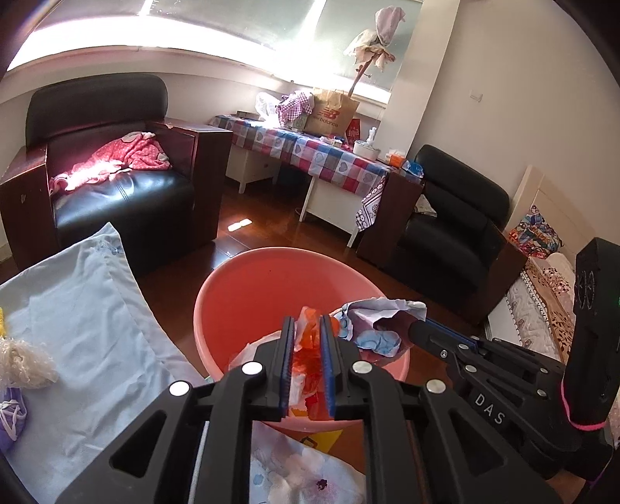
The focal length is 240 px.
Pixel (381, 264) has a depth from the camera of 133 centimeters.
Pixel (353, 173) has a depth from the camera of 122 centimeters.
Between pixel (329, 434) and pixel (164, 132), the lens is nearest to pixel (329, 434).
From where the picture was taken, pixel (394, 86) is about 133 centimeters away.
